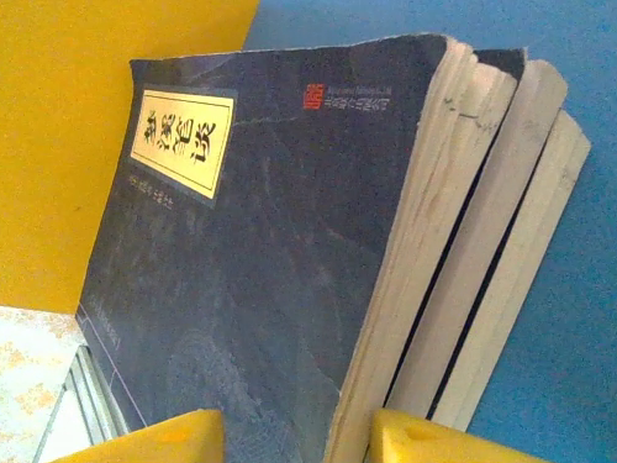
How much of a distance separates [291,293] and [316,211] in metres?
0.018

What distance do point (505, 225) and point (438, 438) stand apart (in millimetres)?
42

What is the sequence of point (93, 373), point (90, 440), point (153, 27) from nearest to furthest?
point (153, 27) < point (90, 440) < point (93, 373)

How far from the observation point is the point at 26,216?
211 millimetres

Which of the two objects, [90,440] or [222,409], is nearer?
[222,409]

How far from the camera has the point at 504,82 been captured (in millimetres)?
82

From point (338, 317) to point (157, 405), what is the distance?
87 mm

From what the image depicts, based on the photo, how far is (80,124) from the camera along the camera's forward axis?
0.700 feet

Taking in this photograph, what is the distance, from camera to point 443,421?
0.344 ft

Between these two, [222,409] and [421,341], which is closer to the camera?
[421,341]

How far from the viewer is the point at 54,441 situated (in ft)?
2.347

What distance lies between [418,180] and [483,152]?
1.3 cm

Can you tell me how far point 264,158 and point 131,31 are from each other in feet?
0.452

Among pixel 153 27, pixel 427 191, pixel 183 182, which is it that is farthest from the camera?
pixel 153 27

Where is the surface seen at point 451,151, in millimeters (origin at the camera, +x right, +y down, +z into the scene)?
(24, -13, 81)

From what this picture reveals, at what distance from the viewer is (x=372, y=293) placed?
3.28 inches

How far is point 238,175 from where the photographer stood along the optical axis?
0.129 meters

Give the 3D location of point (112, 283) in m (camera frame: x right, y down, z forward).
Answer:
(-0.082, 0.022, 0.200)

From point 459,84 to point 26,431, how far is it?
2.863 ft

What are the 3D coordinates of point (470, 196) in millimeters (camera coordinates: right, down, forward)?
(29, -6, 87)

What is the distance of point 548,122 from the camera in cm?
9.2

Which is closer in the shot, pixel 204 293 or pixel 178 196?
pixel 204 293

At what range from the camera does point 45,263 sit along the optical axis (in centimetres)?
22.0
